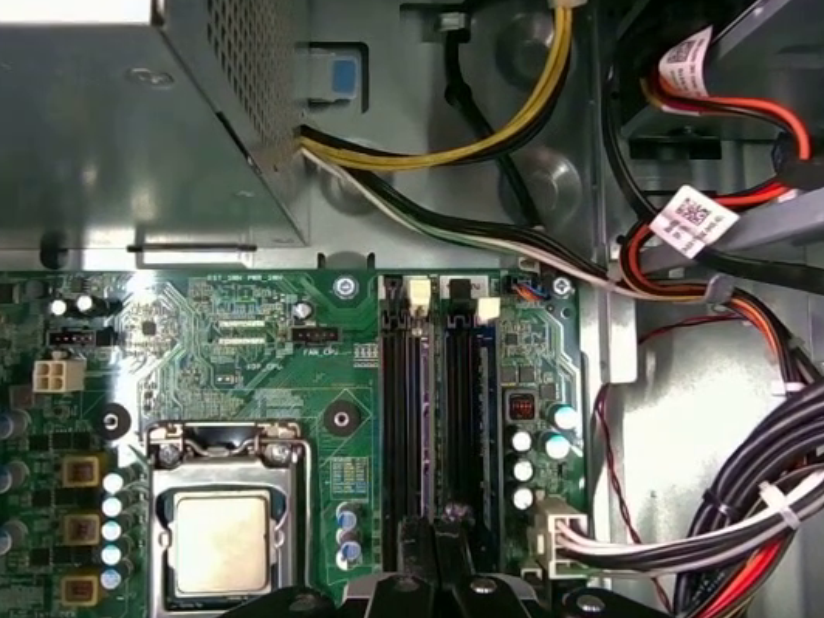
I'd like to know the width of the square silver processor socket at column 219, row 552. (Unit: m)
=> 0.031 m
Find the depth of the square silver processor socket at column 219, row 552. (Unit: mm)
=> 193 mm
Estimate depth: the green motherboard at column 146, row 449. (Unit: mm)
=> 196 mm
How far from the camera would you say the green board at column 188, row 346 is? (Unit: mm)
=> 203 mm
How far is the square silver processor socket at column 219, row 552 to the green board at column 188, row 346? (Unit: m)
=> 0.066 m
